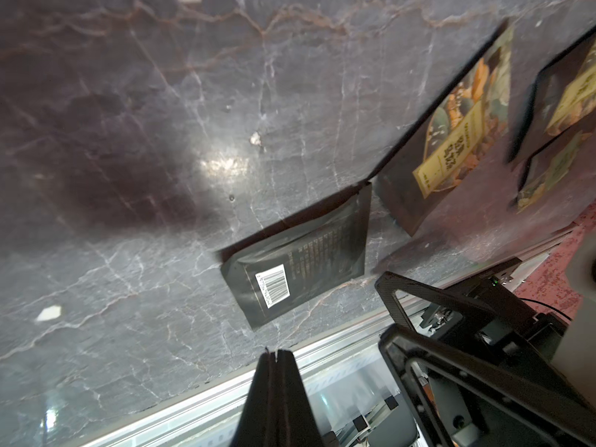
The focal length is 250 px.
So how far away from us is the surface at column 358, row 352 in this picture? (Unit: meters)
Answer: 0.314 m
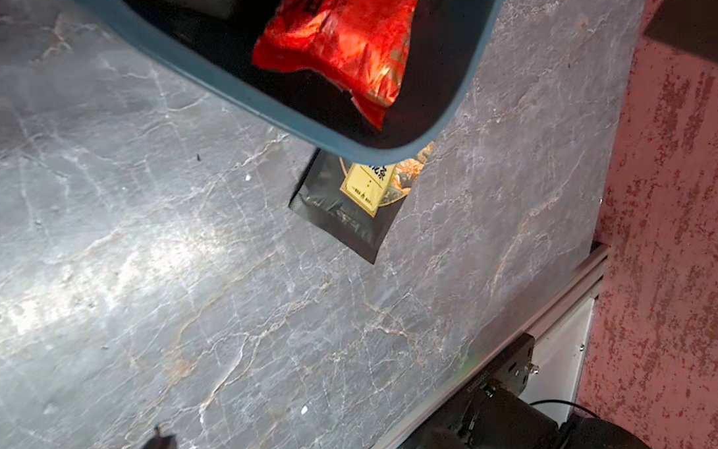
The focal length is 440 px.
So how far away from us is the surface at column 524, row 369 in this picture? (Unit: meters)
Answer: 0.504 m
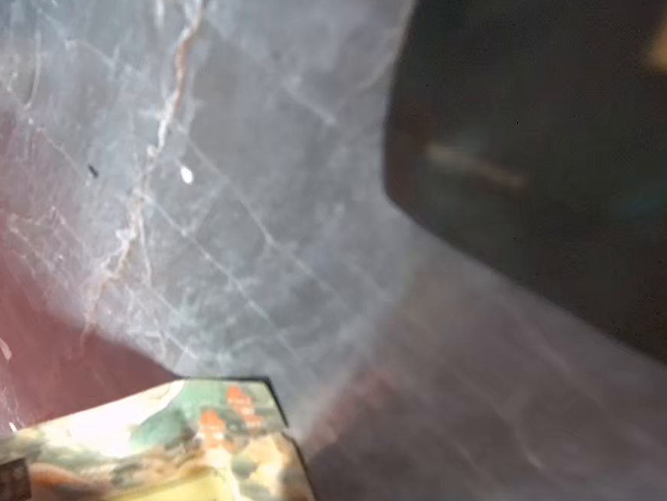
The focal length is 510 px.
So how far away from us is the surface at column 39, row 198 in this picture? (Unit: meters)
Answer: 0.110 m
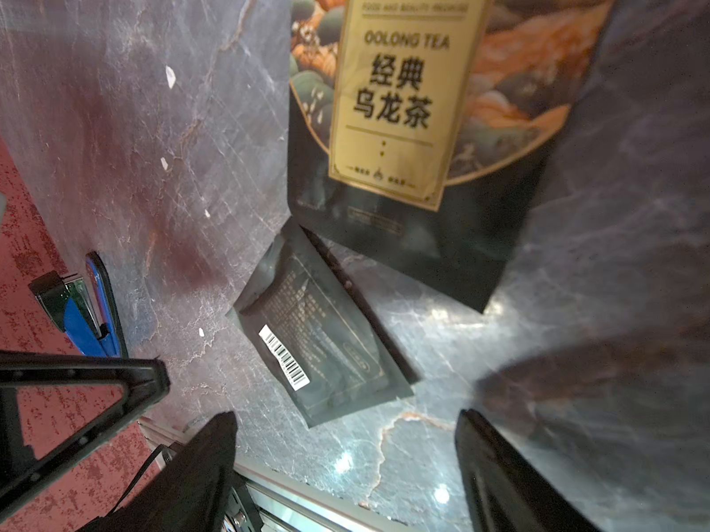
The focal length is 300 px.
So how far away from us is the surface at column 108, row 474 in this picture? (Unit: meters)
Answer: 0.504 m
